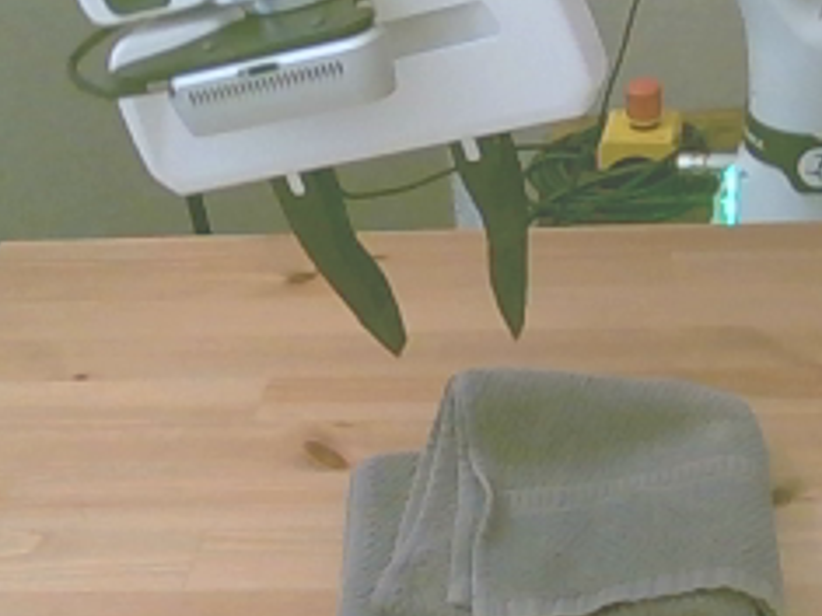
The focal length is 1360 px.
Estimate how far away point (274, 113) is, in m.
0.556
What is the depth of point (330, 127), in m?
0.555
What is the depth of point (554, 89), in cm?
53.0
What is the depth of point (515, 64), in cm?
52.7
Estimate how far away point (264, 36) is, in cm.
54.1
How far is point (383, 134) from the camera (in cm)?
55.4
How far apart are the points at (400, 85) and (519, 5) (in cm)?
6.1
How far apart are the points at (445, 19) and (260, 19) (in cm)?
7.1
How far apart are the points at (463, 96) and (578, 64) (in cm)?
4.9
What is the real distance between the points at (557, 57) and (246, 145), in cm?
14.1
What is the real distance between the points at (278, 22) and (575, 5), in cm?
11.5
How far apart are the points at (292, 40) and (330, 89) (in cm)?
2.4
